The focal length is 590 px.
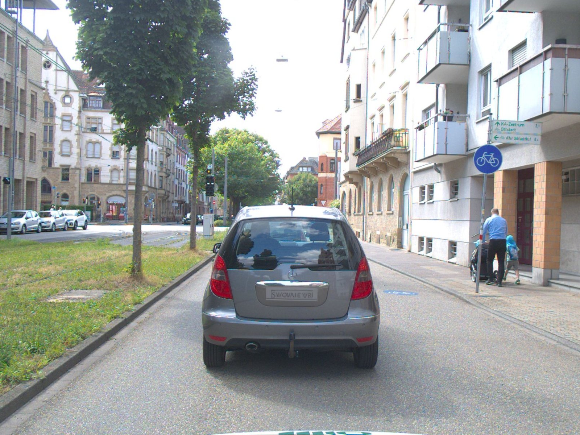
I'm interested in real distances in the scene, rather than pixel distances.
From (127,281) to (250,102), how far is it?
34.9 feet

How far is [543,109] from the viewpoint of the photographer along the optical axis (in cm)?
1176

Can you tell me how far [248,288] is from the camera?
5.44m

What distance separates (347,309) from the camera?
17.9 feet

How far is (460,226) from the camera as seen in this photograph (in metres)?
19.9

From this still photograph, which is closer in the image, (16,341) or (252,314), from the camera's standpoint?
(252,314)

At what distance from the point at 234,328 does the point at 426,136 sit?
53.9 ft

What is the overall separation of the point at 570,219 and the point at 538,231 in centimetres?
171

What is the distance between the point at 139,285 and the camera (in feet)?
37.1

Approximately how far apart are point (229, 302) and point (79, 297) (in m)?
5.11

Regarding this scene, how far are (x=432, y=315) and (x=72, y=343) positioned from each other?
5.54 m

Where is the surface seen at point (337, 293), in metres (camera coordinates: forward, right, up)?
(5.48, 0.45, -0.68)

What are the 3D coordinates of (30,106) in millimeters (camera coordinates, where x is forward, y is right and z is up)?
(47401, -20992, 8567)

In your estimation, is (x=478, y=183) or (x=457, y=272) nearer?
(x=457, y=272)

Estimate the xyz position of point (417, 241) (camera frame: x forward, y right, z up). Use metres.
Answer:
(25.49, 5.57, -1.00)

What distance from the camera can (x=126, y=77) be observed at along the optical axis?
10987 mm

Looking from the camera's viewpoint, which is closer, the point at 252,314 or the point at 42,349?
the point at 252,314

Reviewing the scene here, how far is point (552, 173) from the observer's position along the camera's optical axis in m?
13.8

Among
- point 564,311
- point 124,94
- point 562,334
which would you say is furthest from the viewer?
point 124,94

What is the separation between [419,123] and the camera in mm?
21889

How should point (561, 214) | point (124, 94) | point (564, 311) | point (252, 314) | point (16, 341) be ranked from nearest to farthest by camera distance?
point (252, 314), point (16, 341), point (564, 311), point (124, 94), point (561, 214)

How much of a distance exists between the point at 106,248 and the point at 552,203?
16819mm

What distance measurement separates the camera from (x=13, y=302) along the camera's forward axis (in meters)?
9.01
